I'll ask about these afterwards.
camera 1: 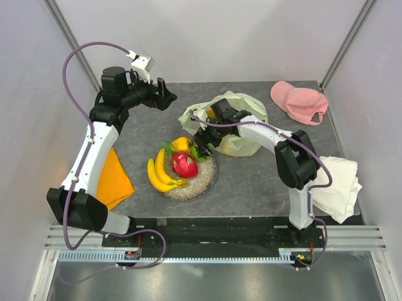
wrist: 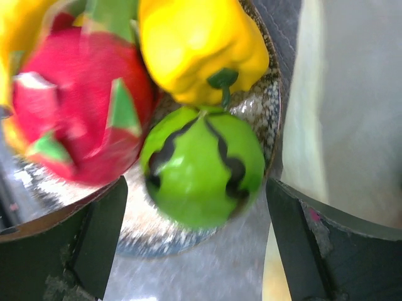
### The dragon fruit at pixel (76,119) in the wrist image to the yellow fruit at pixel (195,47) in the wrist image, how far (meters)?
0.078 metres

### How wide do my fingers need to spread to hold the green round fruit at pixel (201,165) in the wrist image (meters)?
0.075 metres

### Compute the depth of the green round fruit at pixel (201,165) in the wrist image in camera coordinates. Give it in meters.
0.131 metres

